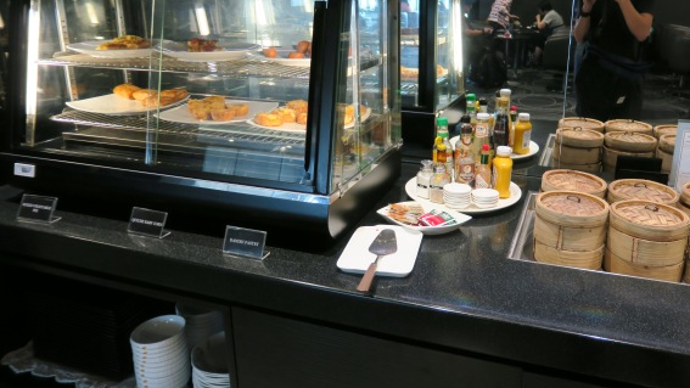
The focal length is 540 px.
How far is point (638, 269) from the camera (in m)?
1.483
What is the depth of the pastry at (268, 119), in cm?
187.3
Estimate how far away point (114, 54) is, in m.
1.994
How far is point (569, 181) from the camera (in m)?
1.832
